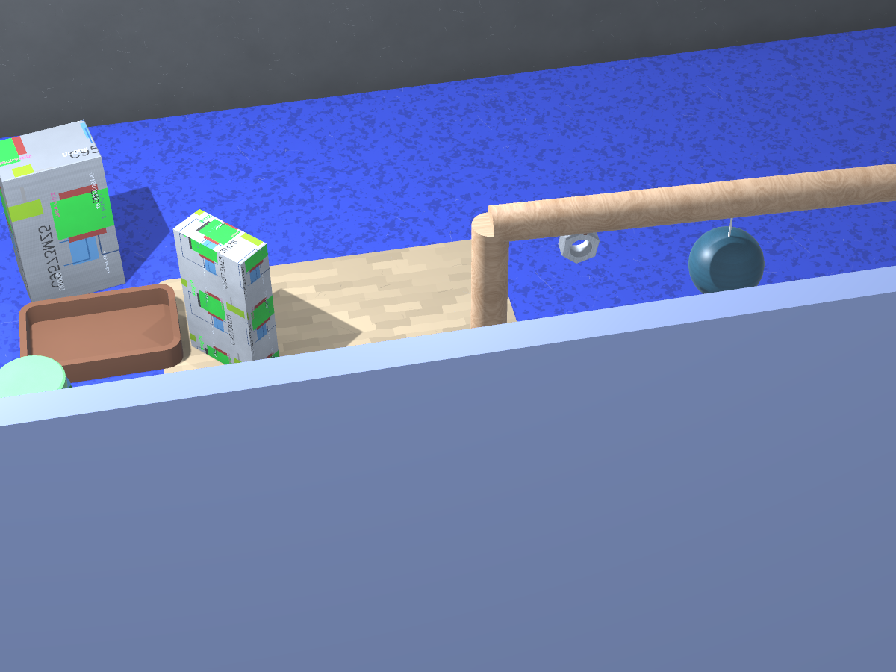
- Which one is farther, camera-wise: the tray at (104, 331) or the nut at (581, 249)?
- The tray.
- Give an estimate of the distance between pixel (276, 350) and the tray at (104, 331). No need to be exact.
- Best guess: 0.2 m.
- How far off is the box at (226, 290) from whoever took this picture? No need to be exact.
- Roughly 1.5 m.
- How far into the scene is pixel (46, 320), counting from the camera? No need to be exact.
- Its depth is about 1.7 m.
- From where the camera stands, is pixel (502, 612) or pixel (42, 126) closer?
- It looks like pixel (502, 612) is nearer.
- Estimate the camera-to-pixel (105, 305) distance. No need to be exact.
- I'd estimate 1.7 m.
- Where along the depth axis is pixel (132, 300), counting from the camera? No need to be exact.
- Estimated at 1.7 m.
